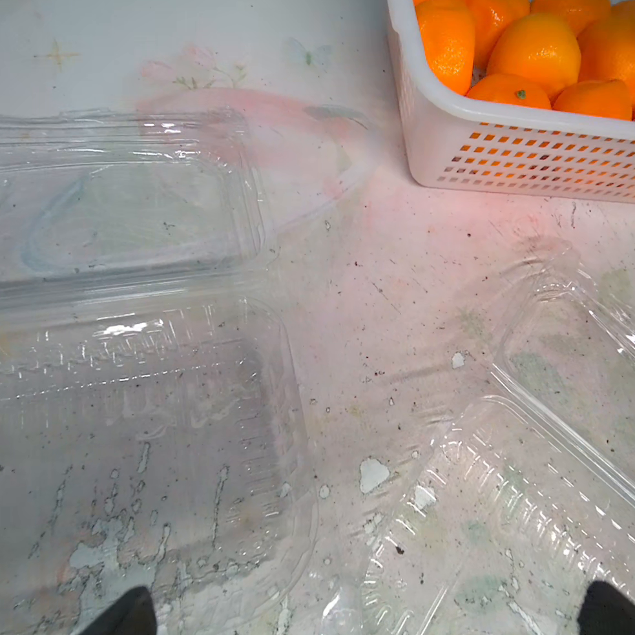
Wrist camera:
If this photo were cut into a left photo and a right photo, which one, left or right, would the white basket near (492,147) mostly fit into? right
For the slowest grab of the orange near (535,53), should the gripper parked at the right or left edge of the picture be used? left
